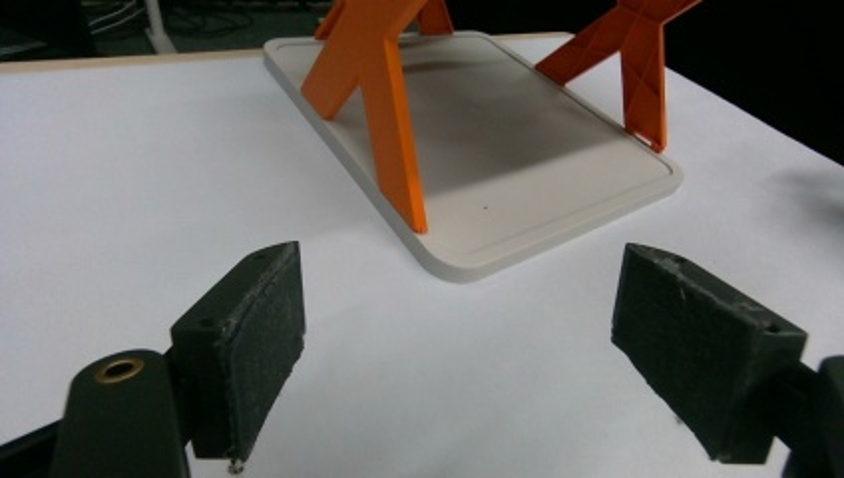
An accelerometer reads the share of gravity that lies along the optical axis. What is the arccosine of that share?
approx. 46 degrees
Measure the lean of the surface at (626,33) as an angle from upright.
approx. 5 degrees
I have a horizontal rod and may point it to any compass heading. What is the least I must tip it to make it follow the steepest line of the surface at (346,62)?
approx. 89 degrees
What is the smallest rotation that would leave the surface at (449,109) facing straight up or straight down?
approx. 0 degrees
